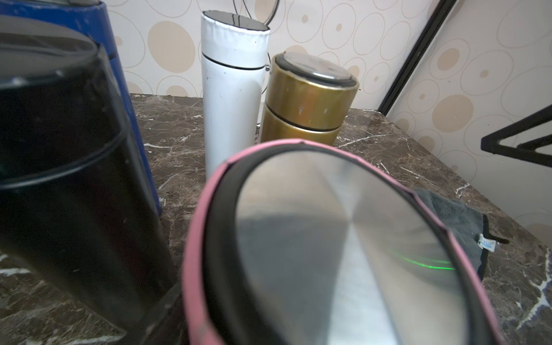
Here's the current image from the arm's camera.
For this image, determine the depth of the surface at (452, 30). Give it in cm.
58.3 cm
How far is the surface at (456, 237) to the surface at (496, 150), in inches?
8.0 in
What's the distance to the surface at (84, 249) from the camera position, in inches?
3.5 in
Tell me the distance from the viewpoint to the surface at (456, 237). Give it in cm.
34.7 cm
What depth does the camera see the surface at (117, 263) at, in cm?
10.9 cm
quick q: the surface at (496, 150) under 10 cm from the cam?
no
